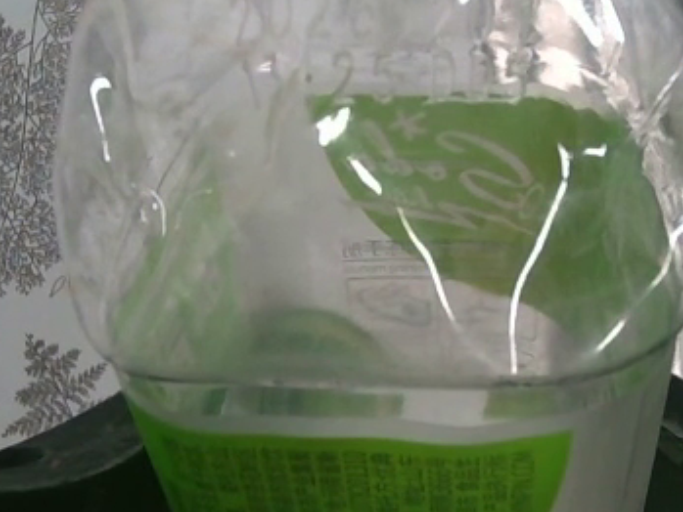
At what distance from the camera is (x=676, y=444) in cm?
7.9

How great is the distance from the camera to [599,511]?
0.074 m

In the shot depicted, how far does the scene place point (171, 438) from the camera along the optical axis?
73mm

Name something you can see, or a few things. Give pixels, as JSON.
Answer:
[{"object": "bottle", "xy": [388, 141]}]

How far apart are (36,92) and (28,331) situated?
0.097 metres

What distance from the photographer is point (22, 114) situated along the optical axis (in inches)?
12.70

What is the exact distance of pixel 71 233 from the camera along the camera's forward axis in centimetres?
31.6

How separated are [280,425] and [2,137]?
0.966 ft

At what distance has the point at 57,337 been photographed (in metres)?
0.317

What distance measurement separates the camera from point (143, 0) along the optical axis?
0.314m

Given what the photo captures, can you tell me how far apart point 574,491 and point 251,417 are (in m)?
0.030

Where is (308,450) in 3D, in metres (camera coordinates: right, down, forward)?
(-0.003, 0.017, 0.067)

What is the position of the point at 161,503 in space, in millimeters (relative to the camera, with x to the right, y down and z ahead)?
(-18, 25, 81)

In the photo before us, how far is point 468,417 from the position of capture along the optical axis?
0.206 ft
